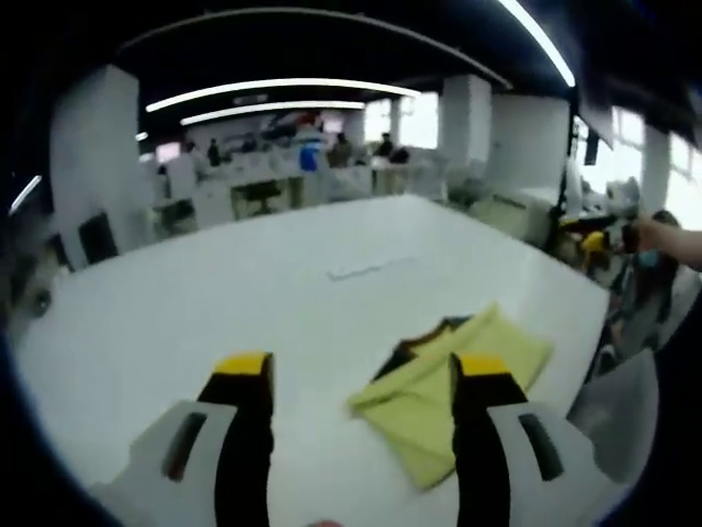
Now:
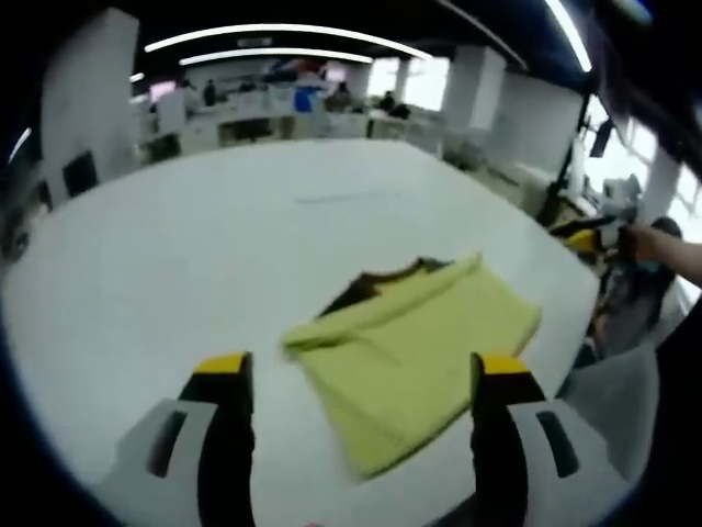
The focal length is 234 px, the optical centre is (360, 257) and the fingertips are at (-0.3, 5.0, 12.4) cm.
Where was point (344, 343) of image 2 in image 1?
[395, 398]
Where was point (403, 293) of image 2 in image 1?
[435, 351]
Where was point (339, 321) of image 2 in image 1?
[389, 381]
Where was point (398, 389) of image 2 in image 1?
[442, 425]
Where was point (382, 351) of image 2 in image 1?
[426, 400]
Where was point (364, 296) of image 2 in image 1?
[405, 360]
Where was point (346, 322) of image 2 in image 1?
[394, 381]
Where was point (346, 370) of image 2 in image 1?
[401, 418]
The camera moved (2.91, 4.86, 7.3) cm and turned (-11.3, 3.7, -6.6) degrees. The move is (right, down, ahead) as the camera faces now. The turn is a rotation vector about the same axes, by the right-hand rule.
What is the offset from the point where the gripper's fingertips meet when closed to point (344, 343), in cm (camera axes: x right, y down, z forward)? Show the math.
Match in image 1: (395, 398)
Lens distortion: too large to triangulate
Depth by eye: about 24.8 cm
Right of the camera: about -1.8 cm
Down from the camera: about 9.6 cm
From the fingertips = (right, down, depth) - fingertips = (-1.8, 9.6, 24.8) - (-0.3, 5.0, 12.4) = (-1.5, 4.6, 12.4) cm
Would closing now pinch that exact spot? no
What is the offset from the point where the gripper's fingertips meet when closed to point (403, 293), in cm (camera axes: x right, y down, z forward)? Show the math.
Match in image 1: (435, 351)
Lens distortion: too large to triangulate
Depth by eye: about 31.7 cm
Right of the camera: about 5.9 cm
Down from the camera: about 5.1 cm
From the fingertips = (right, down, depth) - fingertips = (5.9, 5.1, 31.7) - (-0.3, 5.0, 12.4) = (6.2, 0.1, 19.3) cm
Would closing now pinch that exact spot? no
